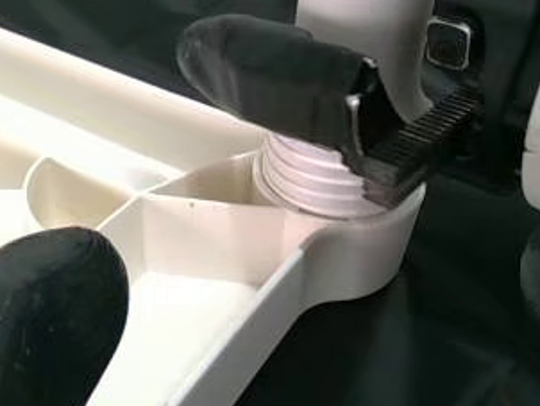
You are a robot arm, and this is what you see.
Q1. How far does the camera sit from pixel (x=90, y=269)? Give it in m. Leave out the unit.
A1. 0.088

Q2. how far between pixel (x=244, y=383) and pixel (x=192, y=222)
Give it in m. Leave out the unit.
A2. 0.047

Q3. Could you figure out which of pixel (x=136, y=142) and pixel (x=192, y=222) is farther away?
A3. pixel (x=136, y=142)

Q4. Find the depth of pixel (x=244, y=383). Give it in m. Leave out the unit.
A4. 0.186

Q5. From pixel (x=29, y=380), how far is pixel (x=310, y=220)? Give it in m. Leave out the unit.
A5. 0.133

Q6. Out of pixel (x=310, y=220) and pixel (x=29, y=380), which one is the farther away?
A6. pixel (x=310, y=220)

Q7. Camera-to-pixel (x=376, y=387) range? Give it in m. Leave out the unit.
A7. 0.199

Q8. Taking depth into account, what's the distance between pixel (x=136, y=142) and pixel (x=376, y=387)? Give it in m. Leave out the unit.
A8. 0.108

